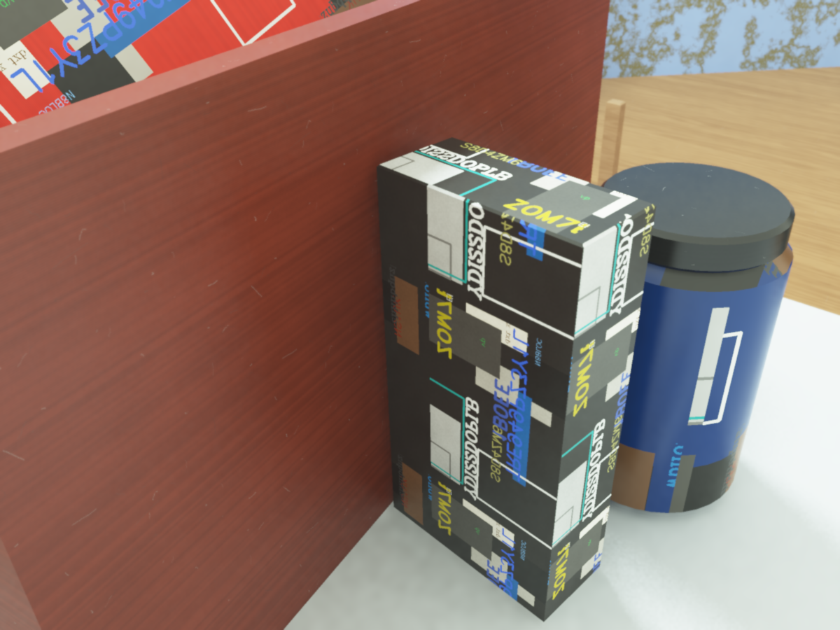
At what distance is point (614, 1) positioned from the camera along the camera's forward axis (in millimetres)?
3174

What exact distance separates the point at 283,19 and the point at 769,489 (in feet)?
1.048

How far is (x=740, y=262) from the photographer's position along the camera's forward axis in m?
0.295

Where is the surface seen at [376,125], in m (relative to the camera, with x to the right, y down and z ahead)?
(-0.015, -0.067, 0.279)

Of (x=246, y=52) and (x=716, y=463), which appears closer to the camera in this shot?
(x=246, y=52)

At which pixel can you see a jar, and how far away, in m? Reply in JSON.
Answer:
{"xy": [699, 330], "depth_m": 0.306}

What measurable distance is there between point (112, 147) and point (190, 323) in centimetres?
5.7

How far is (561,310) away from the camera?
24.3 centimetres

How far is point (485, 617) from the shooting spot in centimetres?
32.3

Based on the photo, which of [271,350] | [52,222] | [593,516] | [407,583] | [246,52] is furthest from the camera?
[407,583]

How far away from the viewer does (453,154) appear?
288 mm

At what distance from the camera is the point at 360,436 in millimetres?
332

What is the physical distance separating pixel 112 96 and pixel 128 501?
4.33 inches

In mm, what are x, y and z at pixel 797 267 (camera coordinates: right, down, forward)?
(938, -117, 1973)

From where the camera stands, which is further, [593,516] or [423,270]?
[593,516]

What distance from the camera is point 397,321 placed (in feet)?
1.017

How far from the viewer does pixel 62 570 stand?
0.685 ft

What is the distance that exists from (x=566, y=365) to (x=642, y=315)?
0.245 feet
